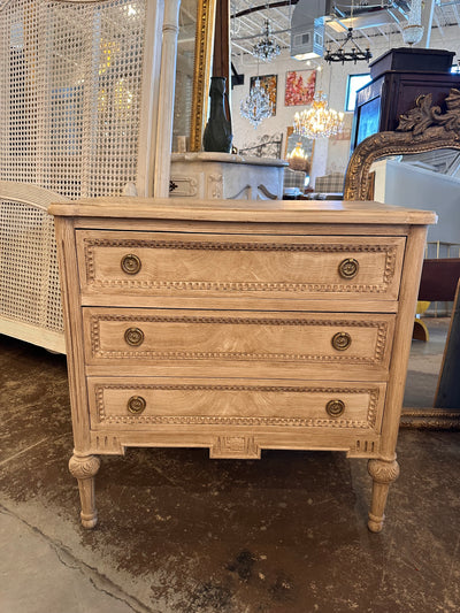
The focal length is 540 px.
The real-world distance between the top drawer near [239, 265] and the middle drawer near [239, 342] is approximately 0.2 metres.
Measured from the camera, the top drawer near [239, 265] is 1.2 metres away.
Measured from the camera, the spot at [178, 275] is 1.2 metres away.
In this image, the depth of the bottom drawer near [231, 403] is roughly 1.3 metres.
The camera is separated from the middle drawer near [239, 342] by 1.3 metres.
In this image, the depth of the spot at [155, 275] is roughly 1.2 metres.
The spot at [361, 224] appears at a camera distance of 1.2 metres.
From where the picture was taken, the spot at [376, 430] is about 1.3 metres away.
